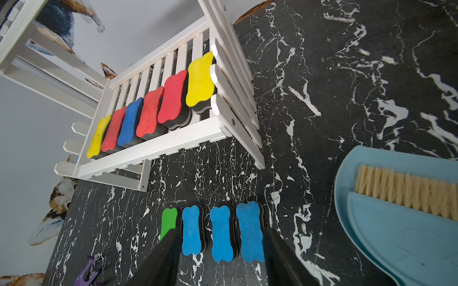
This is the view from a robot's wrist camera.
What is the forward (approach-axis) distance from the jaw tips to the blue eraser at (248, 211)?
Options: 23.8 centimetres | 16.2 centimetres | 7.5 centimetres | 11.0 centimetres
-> 11.0 centimetres
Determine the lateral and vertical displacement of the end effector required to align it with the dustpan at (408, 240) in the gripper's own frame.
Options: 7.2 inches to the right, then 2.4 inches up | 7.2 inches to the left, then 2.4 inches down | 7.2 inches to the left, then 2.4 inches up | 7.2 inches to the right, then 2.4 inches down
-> 7.2 inches to the right, then 2.4 inches down
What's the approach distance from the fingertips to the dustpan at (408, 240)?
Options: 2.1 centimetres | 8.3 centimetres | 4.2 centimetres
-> 4.2 centimetres
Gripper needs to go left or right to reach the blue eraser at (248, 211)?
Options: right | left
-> right
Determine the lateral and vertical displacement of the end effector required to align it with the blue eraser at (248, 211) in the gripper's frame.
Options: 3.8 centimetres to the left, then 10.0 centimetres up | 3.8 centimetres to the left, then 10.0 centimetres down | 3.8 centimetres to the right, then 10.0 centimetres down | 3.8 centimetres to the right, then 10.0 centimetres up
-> 3.8 centimetres to the right, then 10.0 centimetres down
